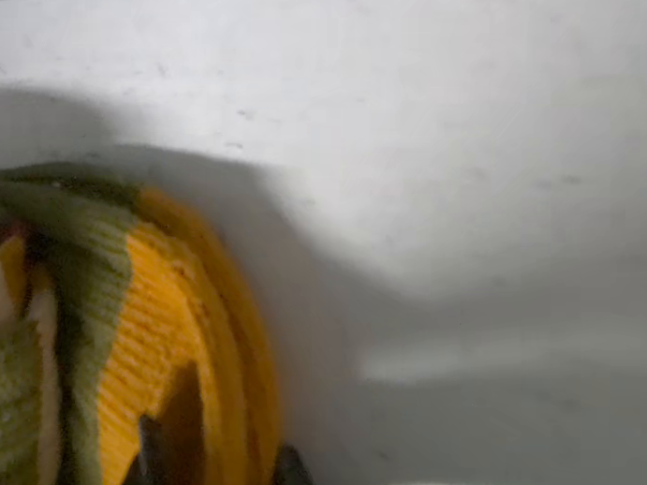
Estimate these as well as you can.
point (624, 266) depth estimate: 7.7 cm.
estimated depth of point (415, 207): 8.7 cm.
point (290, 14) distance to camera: 8.9 cm.
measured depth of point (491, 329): 8.6 cm.
